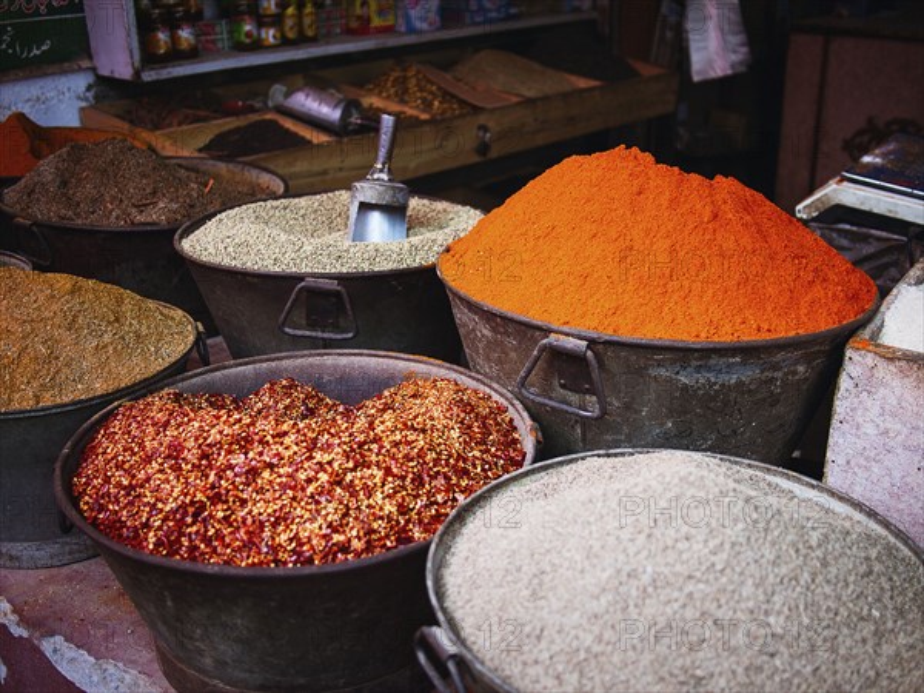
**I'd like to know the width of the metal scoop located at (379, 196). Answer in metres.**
0.08 meters.

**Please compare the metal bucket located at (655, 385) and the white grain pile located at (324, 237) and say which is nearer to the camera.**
The metal bucket.

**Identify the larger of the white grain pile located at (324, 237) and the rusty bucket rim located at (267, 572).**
The rusty bucket rim.

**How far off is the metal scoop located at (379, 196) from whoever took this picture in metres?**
1.91 meters.

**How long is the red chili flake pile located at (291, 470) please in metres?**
0.45 meters.

